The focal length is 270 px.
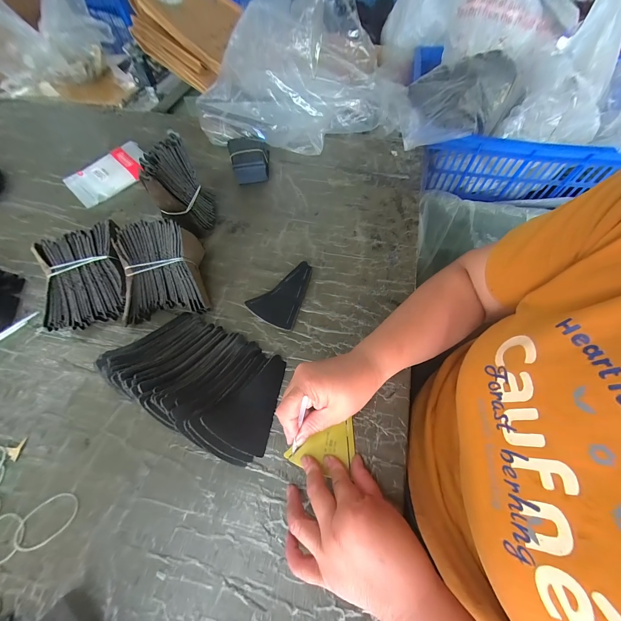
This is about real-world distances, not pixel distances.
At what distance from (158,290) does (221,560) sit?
35.2 centimetres

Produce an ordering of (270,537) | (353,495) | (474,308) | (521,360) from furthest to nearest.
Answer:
(474,308) → (270,537) → (353,495) → (521,360)

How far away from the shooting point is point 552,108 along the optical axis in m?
0.54

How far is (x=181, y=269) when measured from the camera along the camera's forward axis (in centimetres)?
40.7

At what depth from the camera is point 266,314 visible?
40.9cm

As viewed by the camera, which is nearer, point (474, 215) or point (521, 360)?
point (521, 360)

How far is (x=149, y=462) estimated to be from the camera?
0.33m

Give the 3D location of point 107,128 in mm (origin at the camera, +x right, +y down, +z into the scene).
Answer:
(-500, -450, 658)

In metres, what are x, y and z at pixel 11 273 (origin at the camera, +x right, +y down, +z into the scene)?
(-0.517, -0.064, 0.462)

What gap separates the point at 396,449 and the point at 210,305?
1.097ft

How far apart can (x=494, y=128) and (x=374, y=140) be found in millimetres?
266

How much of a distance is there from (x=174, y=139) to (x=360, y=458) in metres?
0.54

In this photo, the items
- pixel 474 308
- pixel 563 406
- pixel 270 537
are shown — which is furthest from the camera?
pixel 474 308

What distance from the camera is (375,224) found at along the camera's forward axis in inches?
19.74

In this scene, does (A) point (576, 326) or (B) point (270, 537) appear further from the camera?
(B) point (270, 537)

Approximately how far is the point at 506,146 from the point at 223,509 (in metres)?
0.85

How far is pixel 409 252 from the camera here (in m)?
0.47

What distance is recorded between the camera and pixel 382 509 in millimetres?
253

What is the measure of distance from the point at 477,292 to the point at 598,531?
0.24 m

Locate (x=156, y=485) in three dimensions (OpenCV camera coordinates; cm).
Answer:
(-18.4, 20.8, 31.8)

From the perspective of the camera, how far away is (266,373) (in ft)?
1.21

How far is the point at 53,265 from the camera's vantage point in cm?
39.0
